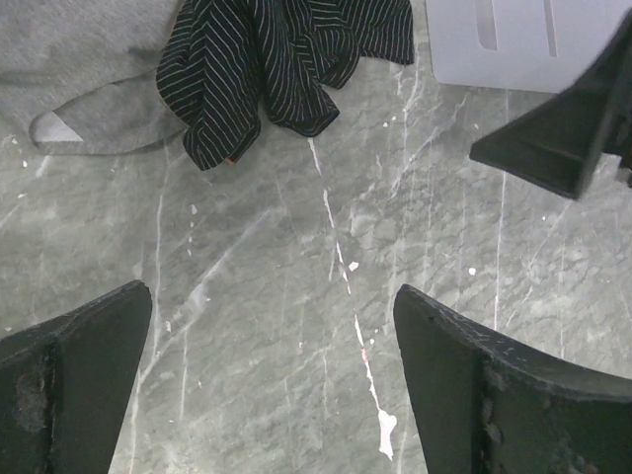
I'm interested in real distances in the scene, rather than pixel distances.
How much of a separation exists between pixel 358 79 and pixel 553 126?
0.155 metres

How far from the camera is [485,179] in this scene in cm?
39.2

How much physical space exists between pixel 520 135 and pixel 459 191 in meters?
0.103

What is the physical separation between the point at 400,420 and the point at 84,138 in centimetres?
31.0

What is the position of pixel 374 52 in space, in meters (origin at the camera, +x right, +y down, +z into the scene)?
(0.049, -0.155, 0.362)

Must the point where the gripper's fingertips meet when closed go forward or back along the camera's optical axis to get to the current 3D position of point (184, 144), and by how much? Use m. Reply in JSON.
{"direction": "forward", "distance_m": 0.126}

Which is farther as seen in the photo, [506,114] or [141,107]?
[506,114]

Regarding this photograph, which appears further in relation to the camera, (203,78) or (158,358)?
(158,358)

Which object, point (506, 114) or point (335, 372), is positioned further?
point (506, 114)

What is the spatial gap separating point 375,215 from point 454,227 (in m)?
0.076

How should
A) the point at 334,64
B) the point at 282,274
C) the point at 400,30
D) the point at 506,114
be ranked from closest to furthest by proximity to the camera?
the point at 282,274
the point at 334,64
the point at 400,30
the point at 506,114

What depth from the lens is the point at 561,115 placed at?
0.856 ft

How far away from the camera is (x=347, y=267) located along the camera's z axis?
13.18 inches

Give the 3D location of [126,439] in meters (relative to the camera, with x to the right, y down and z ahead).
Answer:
(-0.123, 0.132, 0.266)

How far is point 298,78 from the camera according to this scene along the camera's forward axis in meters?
0.297

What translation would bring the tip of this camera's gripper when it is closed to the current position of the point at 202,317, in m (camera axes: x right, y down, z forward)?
(-0.063, 0.038, 0.143)

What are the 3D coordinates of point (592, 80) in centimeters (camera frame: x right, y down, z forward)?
(15.1, -8.6, 24.3)

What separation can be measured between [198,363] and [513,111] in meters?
0.359

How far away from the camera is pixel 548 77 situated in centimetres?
42.6

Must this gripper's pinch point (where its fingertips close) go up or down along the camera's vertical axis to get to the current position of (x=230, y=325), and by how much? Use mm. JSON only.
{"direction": "down", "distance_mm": 44}

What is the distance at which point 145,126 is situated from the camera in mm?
282

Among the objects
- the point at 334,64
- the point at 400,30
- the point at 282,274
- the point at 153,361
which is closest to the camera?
the point at 153,361

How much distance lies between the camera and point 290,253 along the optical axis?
0.320 m

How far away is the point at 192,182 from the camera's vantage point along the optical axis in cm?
29.9

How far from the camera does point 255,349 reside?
0.992ft

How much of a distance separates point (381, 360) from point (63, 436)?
275mm

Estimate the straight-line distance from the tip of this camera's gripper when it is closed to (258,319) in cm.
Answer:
16.4
